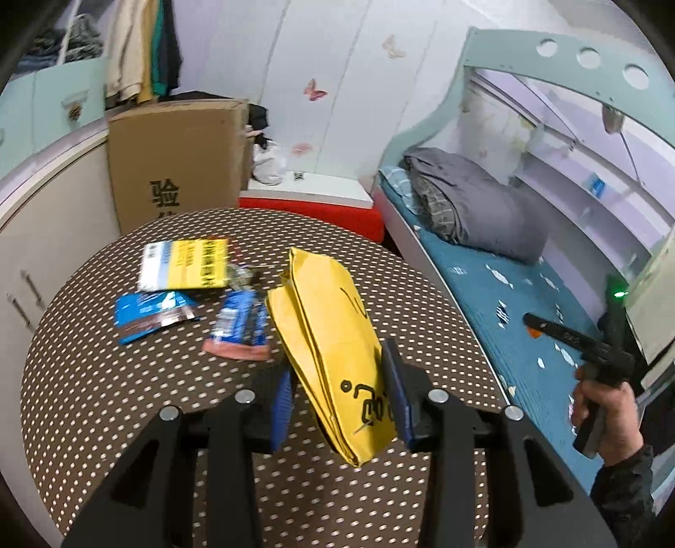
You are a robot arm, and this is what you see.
- I need the depth offset of the spot at (450, 347) relative to the spot at (301, 478), please.
- about 5.4 inches
- I need the depth offset of the spot at (154, 173) relative to the spot at (288, 247), please.
- about 9.6 inches
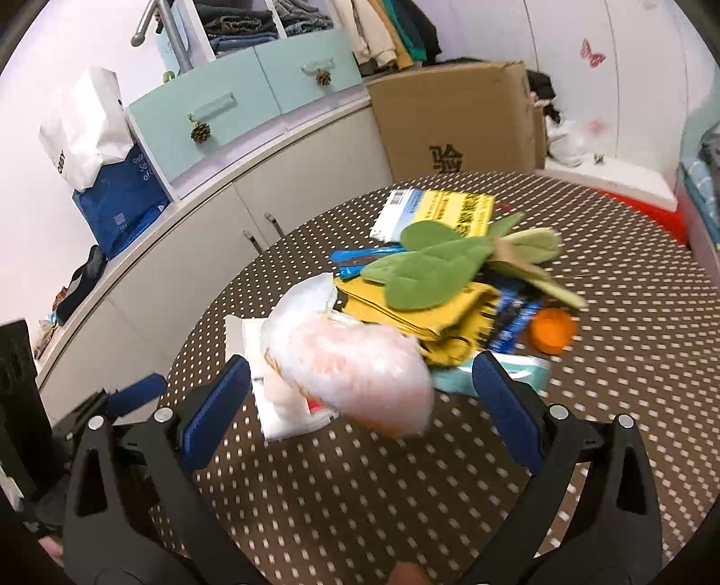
- I need the depth offset of the spot at (253, 150) relative to the spot at (160, 111), please.
- about 9.2 inches
- I need the depth offset of the spot at (217, 467) relative to the spot at (505, 488), please.
- about 2.0 inches
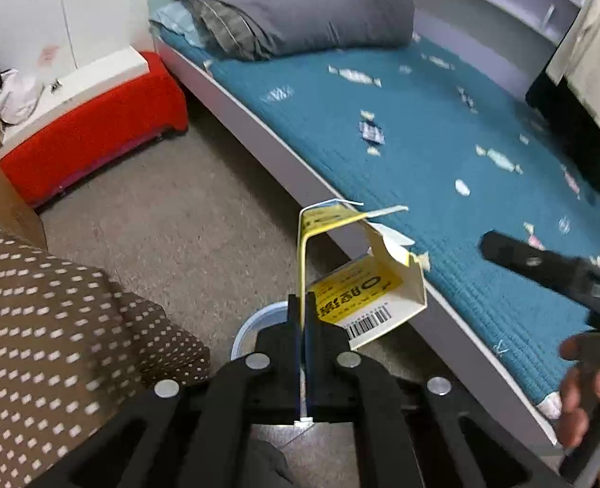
- I need the depth offset of the spot at (166, 135) relative to the spot at (429, 168), please.
- about 21.5 inches
